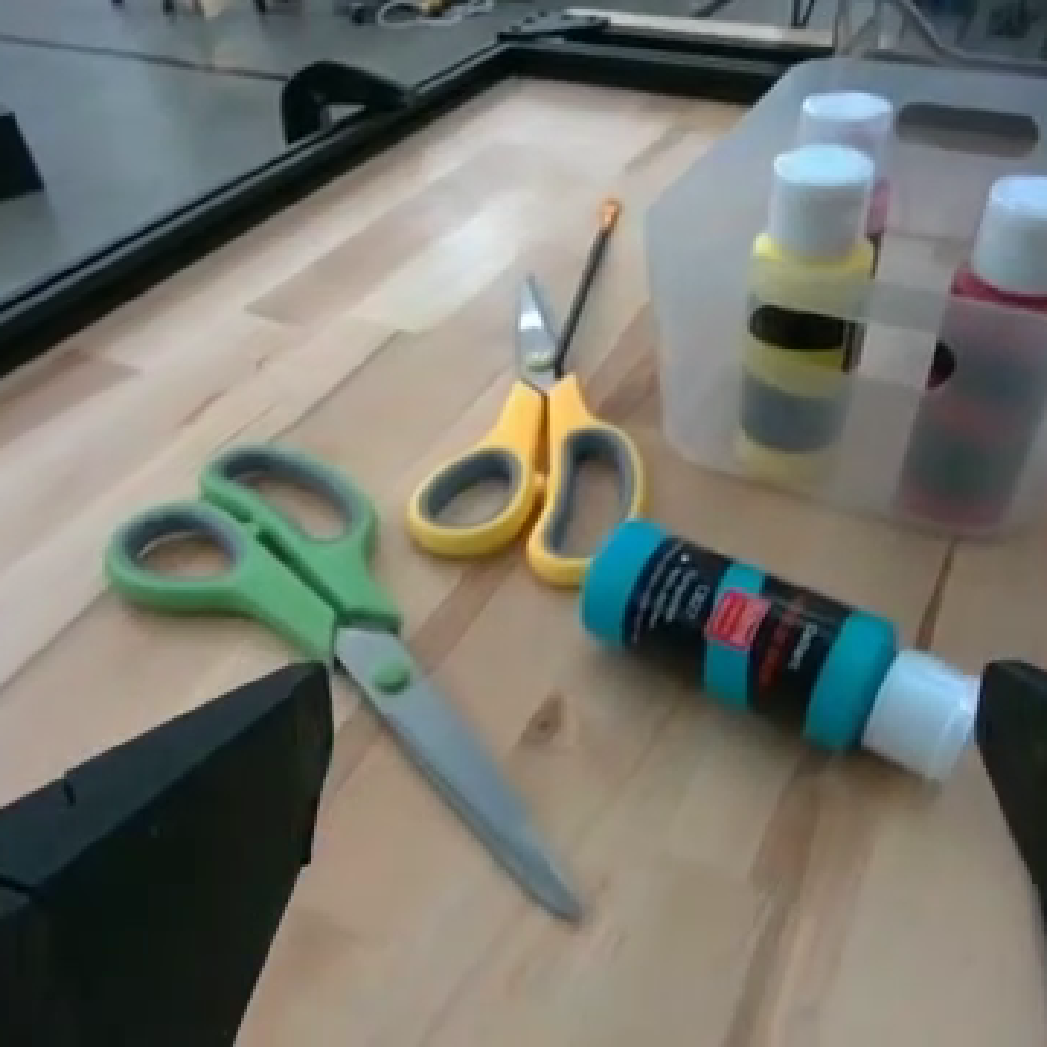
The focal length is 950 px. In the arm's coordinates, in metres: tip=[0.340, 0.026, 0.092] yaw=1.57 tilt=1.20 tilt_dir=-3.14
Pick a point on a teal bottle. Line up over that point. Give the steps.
Teal bottle: at (766, 629)
Spot straight below the gripper: below the picture
Gap right in the picture ≈ 0.035 m
Gap up in the picture ≈ 0.086 m
Picture right, in the arm's axes = (cos(yaw), sin(yaw)) = (cos(1.57), sin(1.57)) = (0.001, 1.000)
Picture up, in the arm's axes = (-sin(yaw), cos(yaw)) = (-1.000, 0.001)
Move = gap right × picture right + gap up × picture up = 0.035 × (0.001, 1.000) + 0.086 × (-1.000, 0.001) = (-0.086, 0.035) m
Target = tip + move = (0.340, 0.026) + (-0.086, 0.035) = (0.254, 0.061) m
Length of the move = √((-0.086)² + 0.035²) = 0.093 m
Already lined up (within 0.02 m)? 0.093 ≥ 0.02, so no
